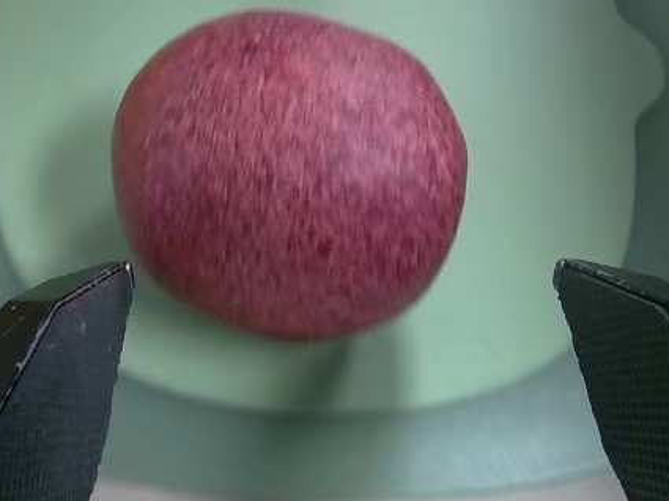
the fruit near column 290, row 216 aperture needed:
6 centimeters
